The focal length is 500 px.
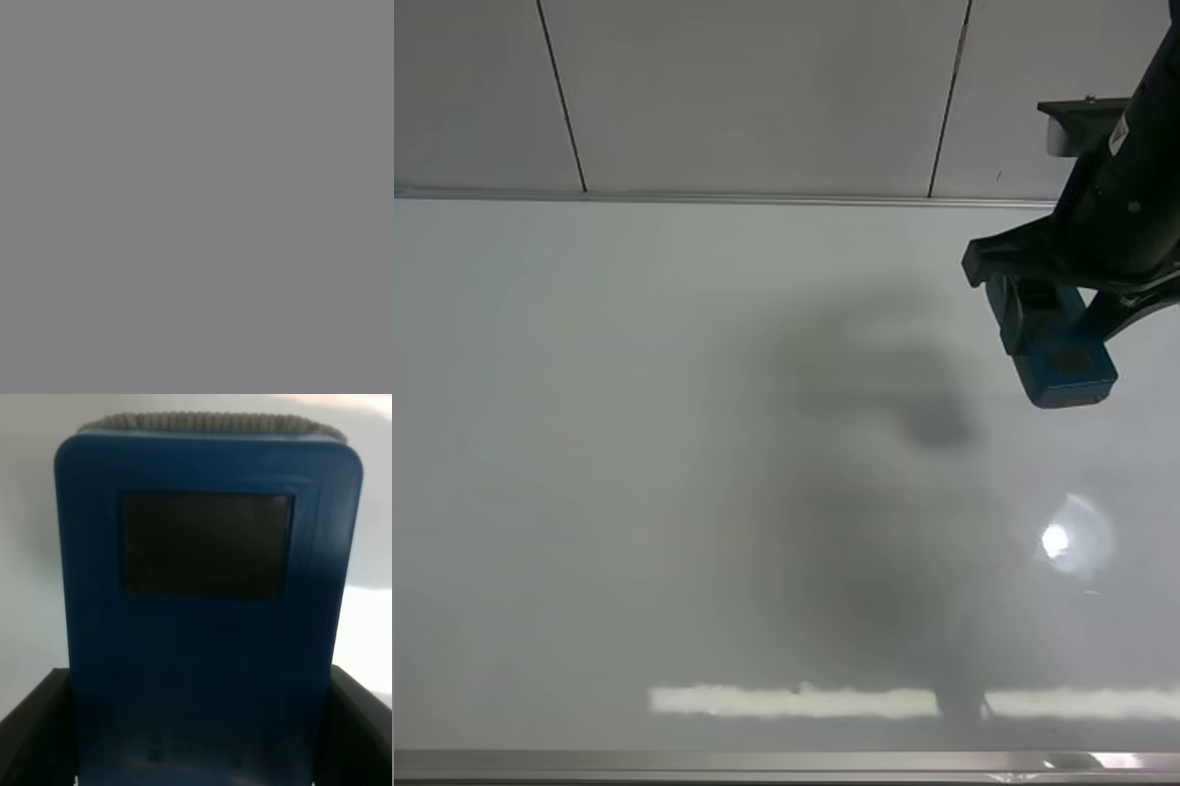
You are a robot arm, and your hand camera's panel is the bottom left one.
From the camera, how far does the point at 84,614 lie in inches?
4.07

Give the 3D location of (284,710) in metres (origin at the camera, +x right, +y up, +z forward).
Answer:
(0.020, -0.027, 0.111)

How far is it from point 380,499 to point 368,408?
0.038 meters

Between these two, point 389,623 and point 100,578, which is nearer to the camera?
point 100,578

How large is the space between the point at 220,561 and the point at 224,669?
24mm

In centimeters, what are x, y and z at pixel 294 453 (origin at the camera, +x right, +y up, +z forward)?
(1.8, 2.5, 9.4)

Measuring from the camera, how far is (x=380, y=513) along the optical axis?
0.225 meters

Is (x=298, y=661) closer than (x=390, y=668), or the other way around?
(x=298, y=661)

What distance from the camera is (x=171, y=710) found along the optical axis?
0.111 meters

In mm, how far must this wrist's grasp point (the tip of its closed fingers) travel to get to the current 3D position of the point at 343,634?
137

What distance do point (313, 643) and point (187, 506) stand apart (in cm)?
3.9

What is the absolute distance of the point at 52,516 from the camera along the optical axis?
0.729 ft

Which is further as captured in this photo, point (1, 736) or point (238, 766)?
point (238, 766)

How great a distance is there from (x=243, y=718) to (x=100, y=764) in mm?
35

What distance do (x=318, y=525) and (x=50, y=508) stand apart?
153 millimetres

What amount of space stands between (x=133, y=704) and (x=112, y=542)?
3.7cm

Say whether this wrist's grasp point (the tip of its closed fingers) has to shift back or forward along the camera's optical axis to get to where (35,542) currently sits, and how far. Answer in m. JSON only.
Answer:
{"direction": "forward", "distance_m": 0.105}

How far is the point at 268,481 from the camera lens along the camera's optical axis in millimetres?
95

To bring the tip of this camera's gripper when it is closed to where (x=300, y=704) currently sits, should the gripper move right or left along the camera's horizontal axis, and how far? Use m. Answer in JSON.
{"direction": "right", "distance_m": 0.024}

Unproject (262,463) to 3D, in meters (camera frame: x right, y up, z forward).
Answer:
(0.012, 0.024, 0.094)

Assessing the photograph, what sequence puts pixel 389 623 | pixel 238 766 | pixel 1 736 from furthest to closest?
pixel 389 623 → pixel 238 766 → pixel 1 736

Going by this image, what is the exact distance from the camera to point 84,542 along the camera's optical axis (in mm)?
98

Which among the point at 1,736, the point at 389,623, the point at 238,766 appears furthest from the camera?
the point at 389,623

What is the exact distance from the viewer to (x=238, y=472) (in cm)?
9.5

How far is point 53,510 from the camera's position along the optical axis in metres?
0.221

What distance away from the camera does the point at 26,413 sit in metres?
0.211

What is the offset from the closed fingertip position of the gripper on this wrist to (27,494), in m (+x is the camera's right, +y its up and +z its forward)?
(-0.073, 0.072, 0.100)
